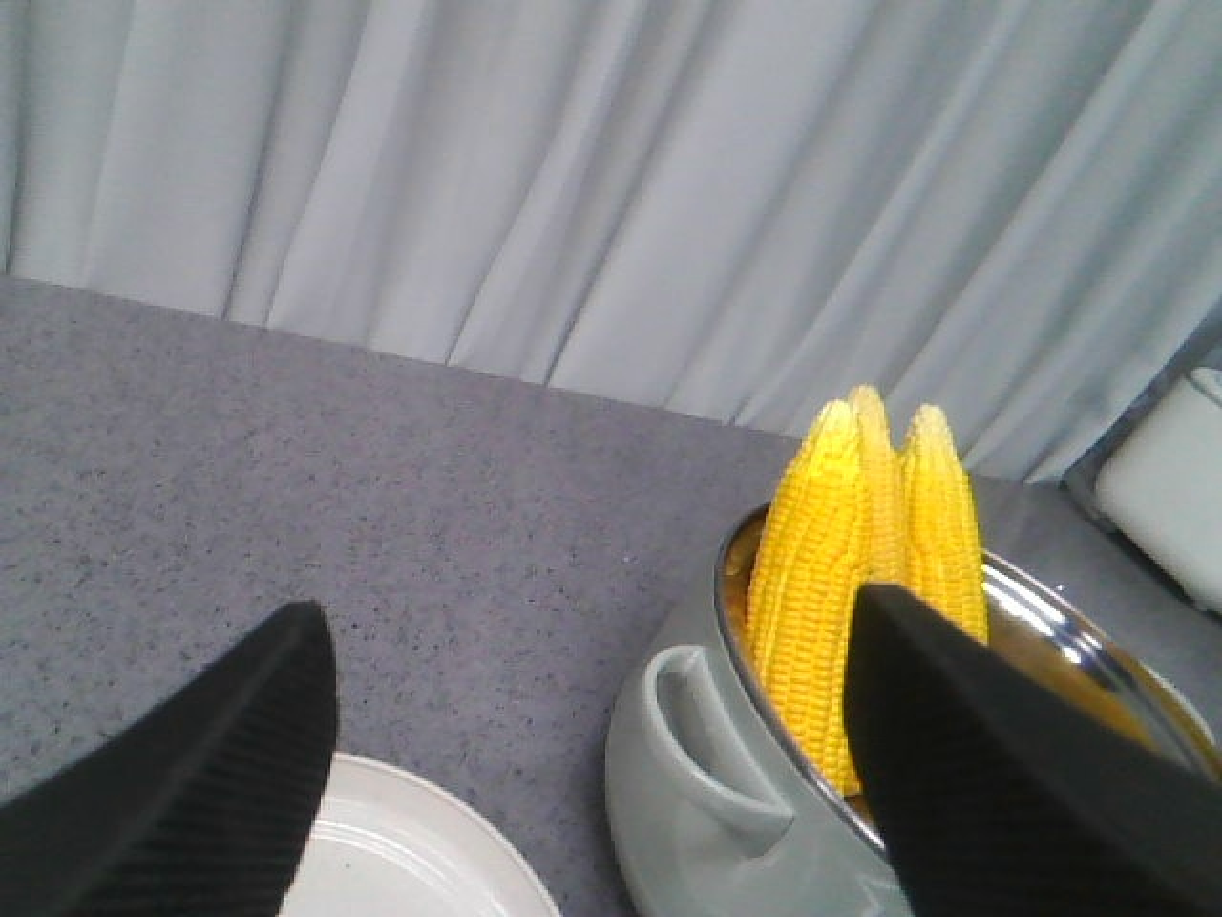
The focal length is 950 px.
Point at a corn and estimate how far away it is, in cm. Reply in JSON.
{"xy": [944, 535], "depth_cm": 43.9}
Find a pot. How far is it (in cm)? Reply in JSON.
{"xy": [732, 826], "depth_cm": 32.7}
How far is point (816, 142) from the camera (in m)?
0.696
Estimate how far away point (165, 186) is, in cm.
59.0
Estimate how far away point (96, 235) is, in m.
0.601
